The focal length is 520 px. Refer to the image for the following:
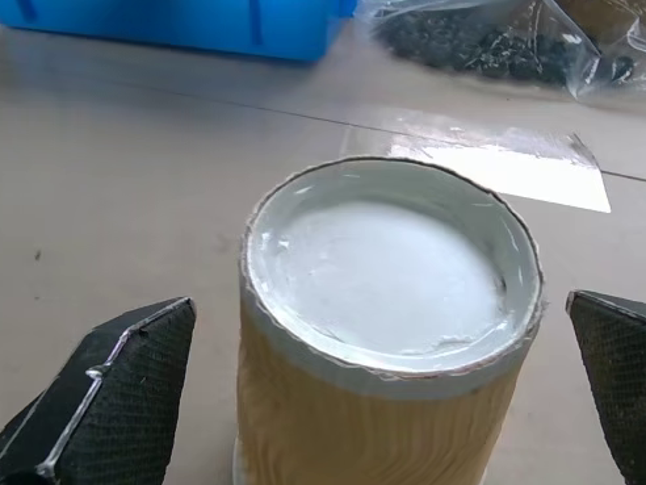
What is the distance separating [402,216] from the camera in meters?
0.109

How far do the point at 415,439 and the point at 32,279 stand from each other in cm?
17.4

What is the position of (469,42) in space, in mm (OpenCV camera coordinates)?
(92, -125, 323)

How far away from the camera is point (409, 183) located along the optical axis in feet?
0.370

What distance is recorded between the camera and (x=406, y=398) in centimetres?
8.2

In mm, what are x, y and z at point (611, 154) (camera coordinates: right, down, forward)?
(148, -45, 263)

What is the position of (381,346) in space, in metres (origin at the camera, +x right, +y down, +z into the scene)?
(0.010, 0.017, 0.085)

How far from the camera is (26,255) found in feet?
0.699

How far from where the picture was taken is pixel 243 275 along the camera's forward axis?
95mm

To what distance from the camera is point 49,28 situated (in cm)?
34.8

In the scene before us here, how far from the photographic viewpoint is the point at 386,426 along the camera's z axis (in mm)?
87

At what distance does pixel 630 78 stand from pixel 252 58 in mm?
238

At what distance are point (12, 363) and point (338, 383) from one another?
140 millimetres

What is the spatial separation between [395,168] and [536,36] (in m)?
0.255

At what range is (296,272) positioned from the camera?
9.7 cm

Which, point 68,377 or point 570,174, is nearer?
point 68,377

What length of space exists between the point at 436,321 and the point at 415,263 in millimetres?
14

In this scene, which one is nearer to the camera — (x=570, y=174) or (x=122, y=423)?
(x=122, y=423)

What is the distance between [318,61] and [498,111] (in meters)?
0.118

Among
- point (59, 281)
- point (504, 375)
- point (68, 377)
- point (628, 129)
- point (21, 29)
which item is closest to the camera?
point (68, 377)

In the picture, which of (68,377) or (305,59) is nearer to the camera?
(68,377)

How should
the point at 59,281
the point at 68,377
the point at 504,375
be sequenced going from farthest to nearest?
the point at 59,281 → the point at 504,375 → the point at 68,377

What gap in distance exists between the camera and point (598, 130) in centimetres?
27.9
